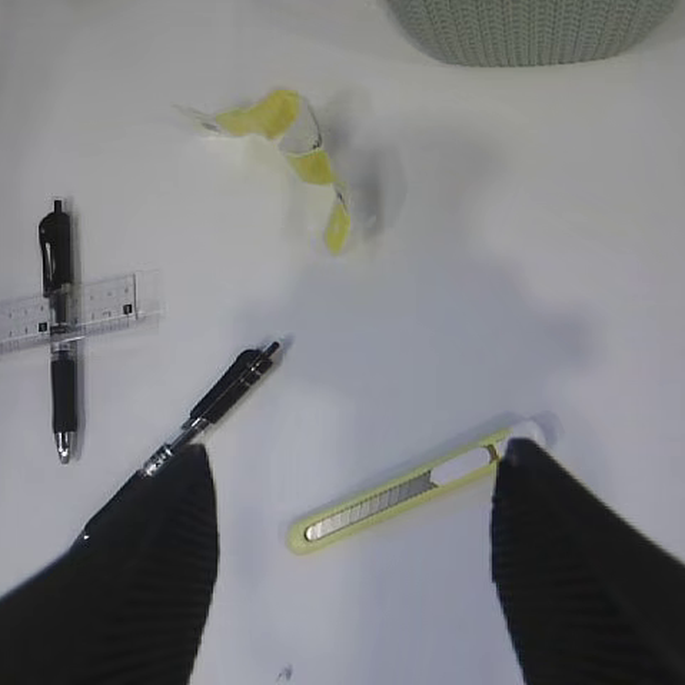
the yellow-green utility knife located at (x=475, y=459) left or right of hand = Right
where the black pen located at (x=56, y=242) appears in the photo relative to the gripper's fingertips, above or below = Above
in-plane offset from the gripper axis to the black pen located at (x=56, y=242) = Left: 0.157 m and down: 0.053 m
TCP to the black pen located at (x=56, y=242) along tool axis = 0.279 m
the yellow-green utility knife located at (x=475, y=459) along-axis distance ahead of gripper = 0.154 m
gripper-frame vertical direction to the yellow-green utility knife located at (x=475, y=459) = Down
